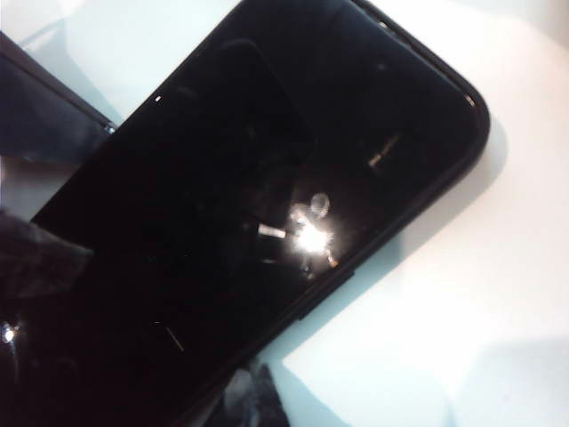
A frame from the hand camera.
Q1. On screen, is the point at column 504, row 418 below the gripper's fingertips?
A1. Yes.

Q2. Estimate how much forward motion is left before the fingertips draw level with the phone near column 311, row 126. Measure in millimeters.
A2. It's 33 millimeters.

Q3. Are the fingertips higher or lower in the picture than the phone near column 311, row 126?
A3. In the picture, the fingertips appear lower than the phone near column 311, row 126.

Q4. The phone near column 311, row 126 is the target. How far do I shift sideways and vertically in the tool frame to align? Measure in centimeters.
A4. It's 1.4 centimeters to the right and 4.8 centimeters up.

